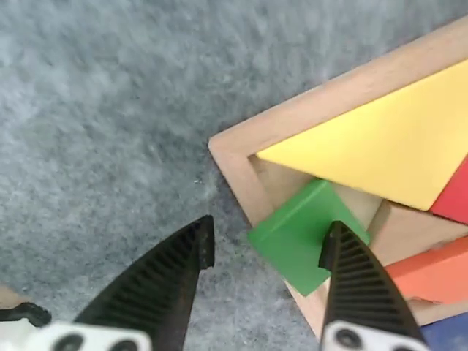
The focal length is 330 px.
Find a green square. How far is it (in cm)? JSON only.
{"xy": [288, 238], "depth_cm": 12.7}
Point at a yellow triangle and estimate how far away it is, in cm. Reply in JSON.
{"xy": [397, 148], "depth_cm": 11.6}
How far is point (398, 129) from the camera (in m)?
0.11
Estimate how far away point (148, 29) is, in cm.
10.9
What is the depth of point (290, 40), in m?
0.11
